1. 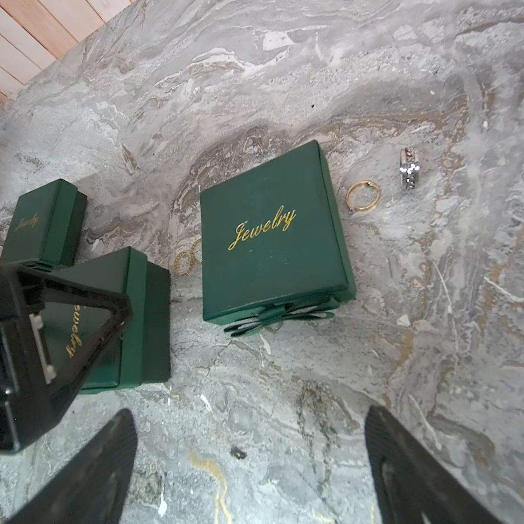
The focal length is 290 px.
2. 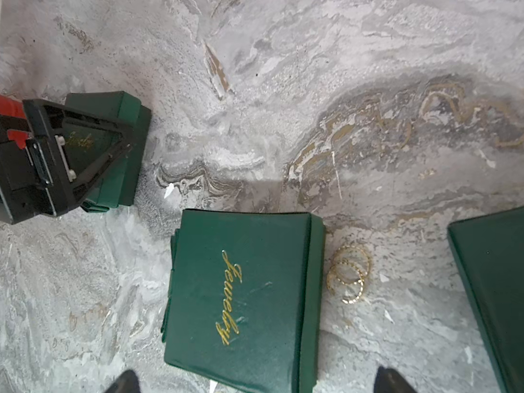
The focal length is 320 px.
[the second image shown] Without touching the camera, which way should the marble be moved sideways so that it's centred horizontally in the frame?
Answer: left
